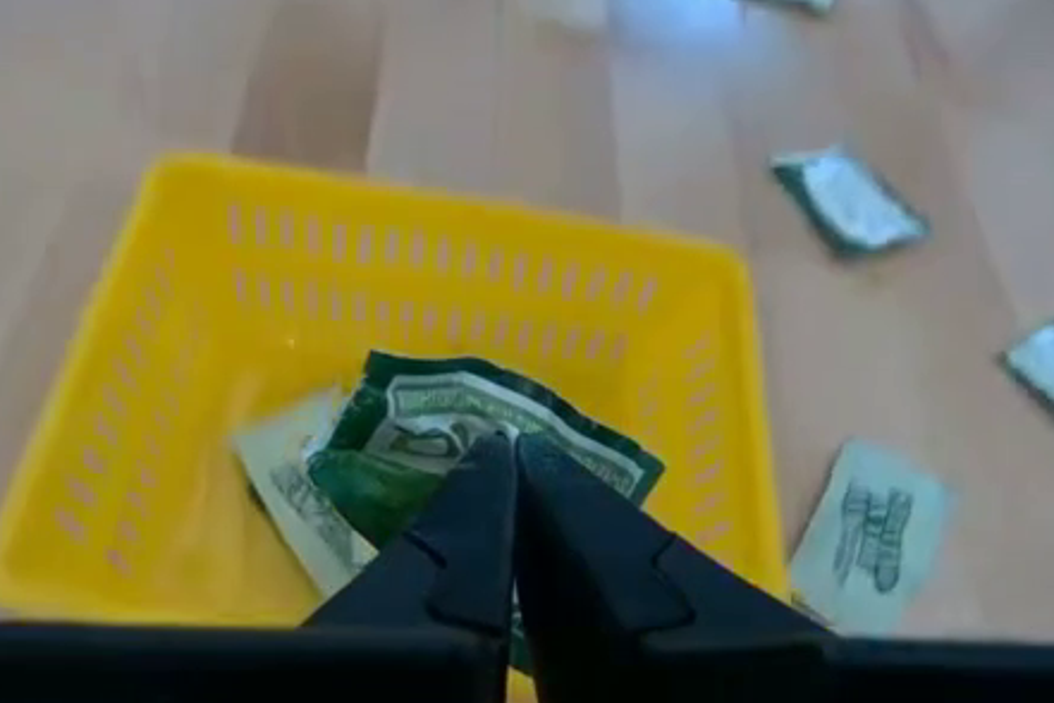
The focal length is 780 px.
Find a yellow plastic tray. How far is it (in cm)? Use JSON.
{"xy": [283, 269], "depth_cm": 21.6}
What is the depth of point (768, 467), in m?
0.167
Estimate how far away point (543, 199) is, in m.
0.275
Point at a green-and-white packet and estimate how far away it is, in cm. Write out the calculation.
Location: (868, 548)
Opposite edges: (813, 518), (929, 569)
Size in pixels = √((929 − 813)² + (569 − 518)²) = 127 px
Actual size ≈ 3.5 cm
Depth = focal length × actual size / size in pixels = 780 × 3.5 / 127 = 21.5 cm
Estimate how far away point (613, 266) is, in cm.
20.5
